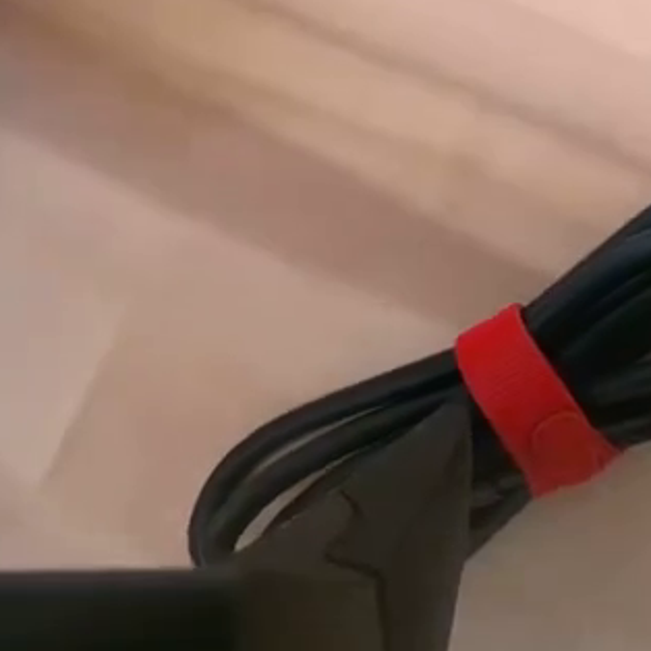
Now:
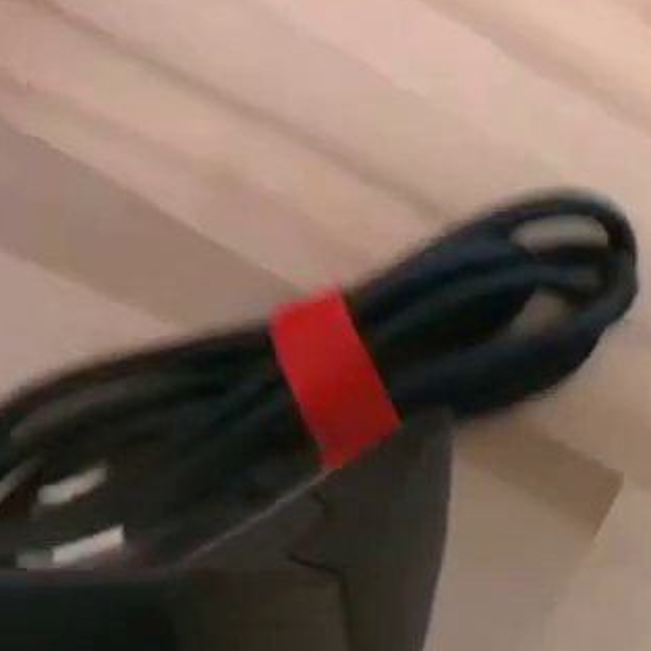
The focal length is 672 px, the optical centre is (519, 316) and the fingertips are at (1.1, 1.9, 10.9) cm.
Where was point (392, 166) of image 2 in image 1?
[627, 137]
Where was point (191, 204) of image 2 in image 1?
[425, 192]
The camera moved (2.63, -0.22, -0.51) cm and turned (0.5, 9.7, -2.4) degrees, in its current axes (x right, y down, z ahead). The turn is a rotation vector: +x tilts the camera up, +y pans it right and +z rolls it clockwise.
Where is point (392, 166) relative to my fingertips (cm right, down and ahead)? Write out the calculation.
Match in image 1: (627, 137)
Lens distortion: small
With the camera's turn undone = (627, 137) rotated by (-0.5, -9.7, 2.4) degrees = (519, 148)
Parallax in x = 519 - 392 = 127 px
Pixels from centre = 519 - 519 = 0 px
Depth = (focal length * move right - pixels from centre * move ahead) / parallax = (672 * 2.63 - 0 * (-0.51)) / 127 = (1767.36 - 0) / 127 = 1767.36 / 127 = 13.9 cm
Right of the camera = (x - centre x) * depth / focal length = (392 - 519) * 13.9 / 672 = -2.6 cm
Down from the camera = (y - centre y) * depth / focal length = (166 - 316) * 13.9 / 672 = -3.1 cm
From the fingertips = (right, down, depth) - fingertips = (-2.6, -3.1, 13.9) - (1.1, 1.9, 10.9) = (-3.7, -5.0, 3.0) cm
Between the fingers? no
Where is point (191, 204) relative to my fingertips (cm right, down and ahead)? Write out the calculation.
Match in image 1: (425, 192)
Lens distortion: small
With the camera's turn undone = (425, 192) rotated by (-0.5, -9.7, 2.4) degrees = (311, 187)
Parallax in x = 311 - 191 = 120 px
Pixels from centre = 311 - 519 = -208 px
Depth = (focal length * move right - pixels from centre * move ahead) / parallax = (672 * 2.63 - (-208) * (-0.51)) / 120 = (1767.36 - 106.08) / 120 = 1661.28 / 120 = 13.8 cm
Right of the camera = (x - centre x) * depth / focal length = (191 - 519) * 13.8 / 672 = -6.7 cm
Down from the camera = (y - centre y) * depth / focal length = (204 - 316) * 13.8 / 672 = -2.3 cm
From the fingertips = (right, down, depth) - fingertips = (-6.7, -2.3, 13.8) - (1.1, 1.9, 10.9) = (-7.8, -4.2, 2.9) cm
Between the fingers? no
